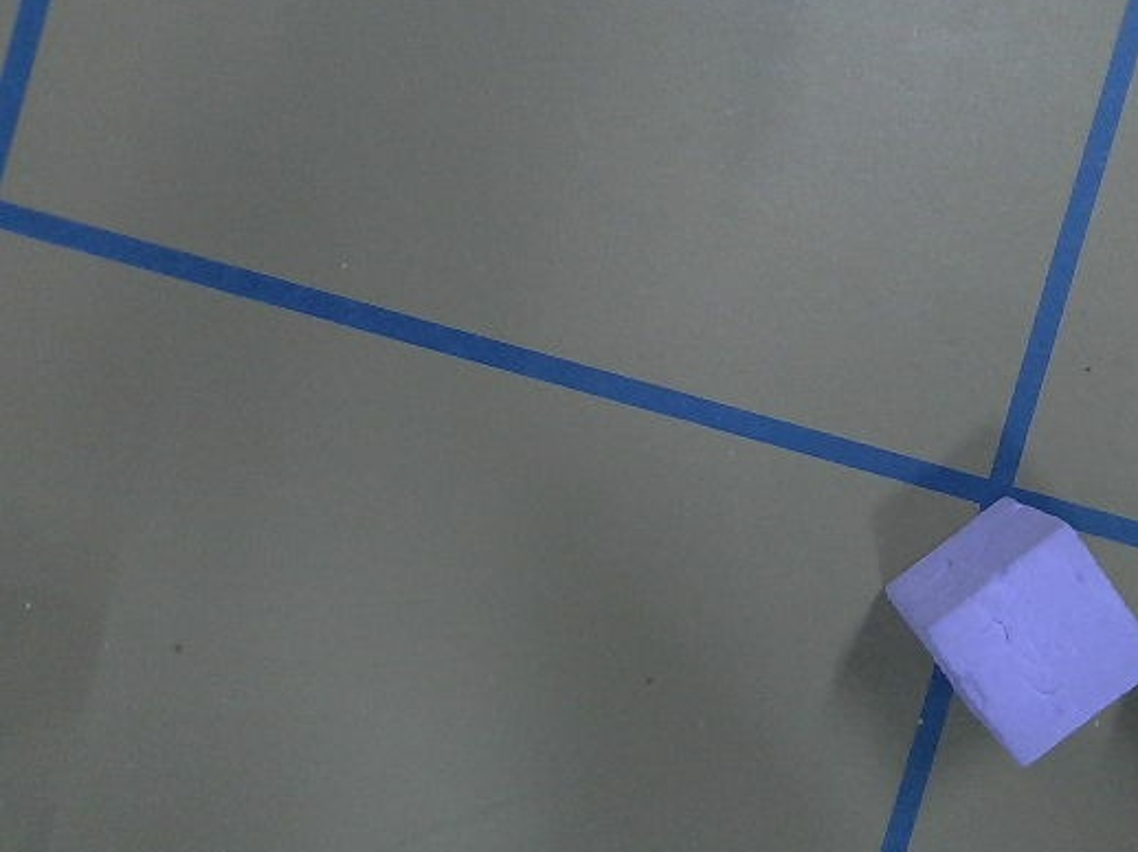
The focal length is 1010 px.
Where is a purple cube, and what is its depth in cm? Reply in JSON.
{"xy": [1038, 642], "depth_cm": 33.5}
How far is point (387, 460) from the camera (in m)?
0.374
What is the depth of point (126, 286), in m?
0.366
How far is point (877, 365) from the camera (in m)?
0.387
